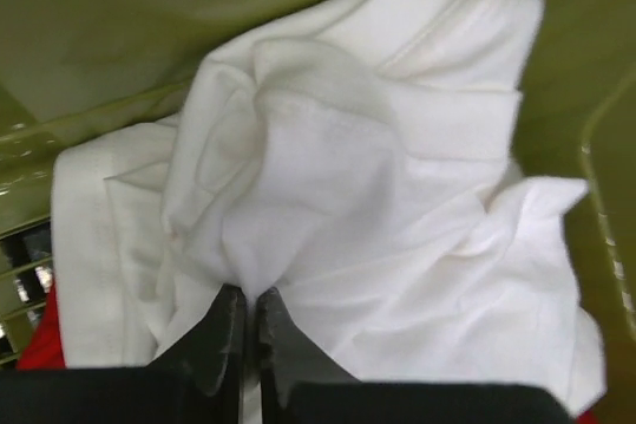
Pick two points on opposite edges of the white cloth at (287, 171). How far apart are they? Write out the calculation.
Actual size ~ 18.1 cm
Opposite edges: (69, 151), (578, 199)
Apparent size = sqrt((578 - 69)**2 + (199 - 151)**2) = 511 px
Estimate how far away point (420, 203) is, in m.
0.14
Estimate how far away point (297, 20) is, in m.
0.12
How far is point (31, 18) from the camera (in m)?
0.09
